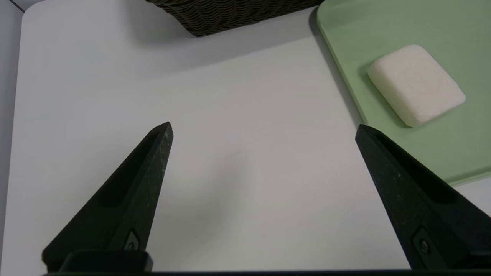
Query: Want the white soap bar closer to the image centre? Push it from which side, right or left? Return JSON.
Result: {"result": "right"}
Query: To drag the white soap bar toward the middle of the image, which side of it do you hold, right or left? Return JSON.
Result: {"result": "left"}
